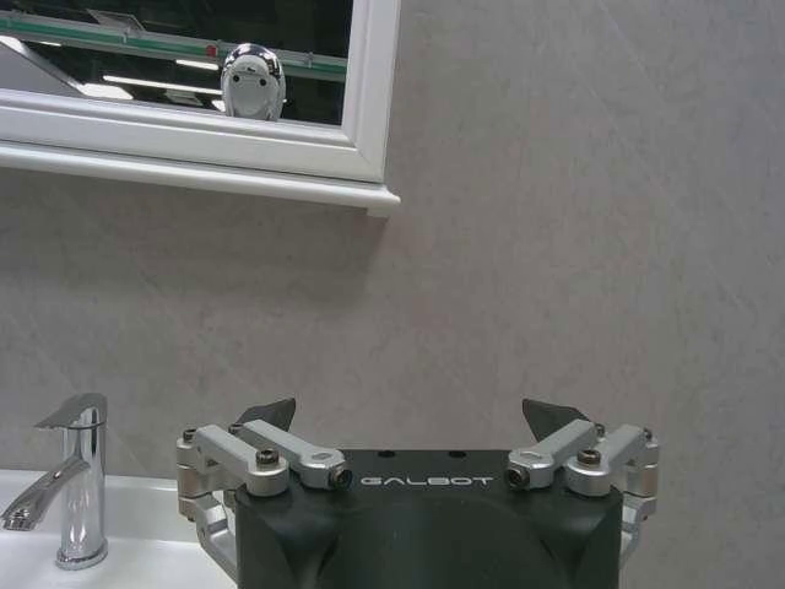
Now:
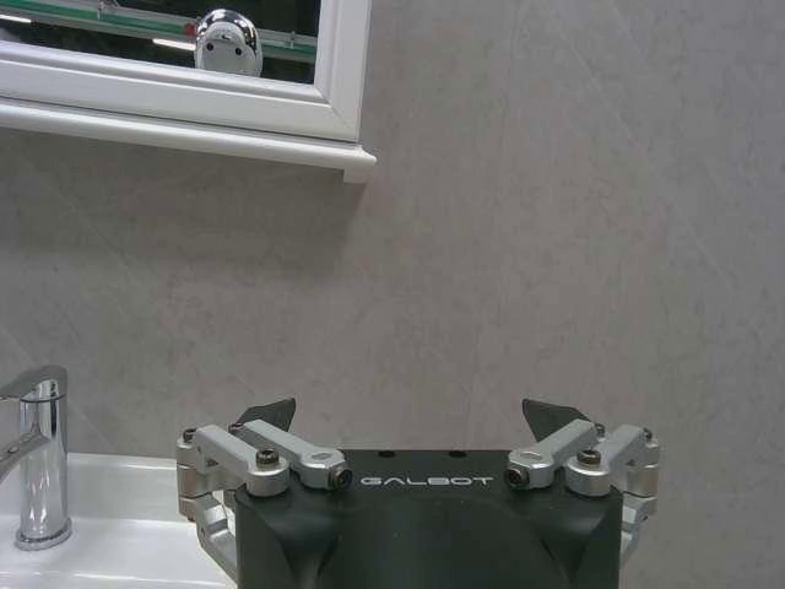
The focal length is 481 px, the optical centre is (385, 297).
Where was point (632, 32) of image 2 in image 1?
[647, 69]
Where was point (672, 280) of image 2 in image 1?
[690, 309]
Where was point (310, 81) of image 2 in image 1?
[337, 123]
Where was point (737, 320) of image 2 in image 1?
[757, 349]
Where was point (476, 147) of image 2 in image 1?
[495, 182]
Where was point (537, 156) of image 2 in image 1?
[555, 190]
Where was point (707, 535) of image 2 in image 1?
[730, 564]
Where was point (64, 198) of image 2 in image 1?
[104, 234]
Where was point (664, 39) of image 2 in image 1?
[678, 75]
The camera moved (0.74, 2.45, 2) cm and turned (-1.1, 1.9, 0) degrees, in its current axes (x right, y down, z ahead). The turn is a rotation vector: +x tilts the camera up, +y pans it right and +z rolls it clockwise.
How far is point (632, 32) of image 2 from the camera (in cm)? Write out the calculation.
Same point in image 1: (647, 69)
Lens distortion: small
Without the rotation = (647, 69) rotated by (1.1, -1.9, 0) degrees = (629, 62)
Disparity in y = 62 − 32 = 30 px
Pixels from centre = 62 − 297 = -235 px
Depth = (focal length × move down − pixels from centre × move ahead) ÷ disparity = (481 × 2.45 − (-235) × 2) ÷ 30 = (1178.45 − (-470)) ÷ 30 = 1648.45 ÷ 30 = 54.9 cm
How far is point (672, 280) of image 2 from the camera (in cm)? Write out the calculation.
Same point in image 1: (690, 309)
Lens distortion: small
Without the rotation = (690, 309) rotated by (1.1, -1.9, 0) degrees = (668, 300)
Disparity in y = 300 − 280 = 20 px
Pixels from centre = 300 − 297 = 3 px
Depth = (focal length × move down − pixels from centre × move ahead) ÷ disparity = (481 × 2.45 − 3 × 2) ÷ 20 = (1178.45 − 6) ÷ 20 = 1172.45 ÷ 20 = 58.6 cm
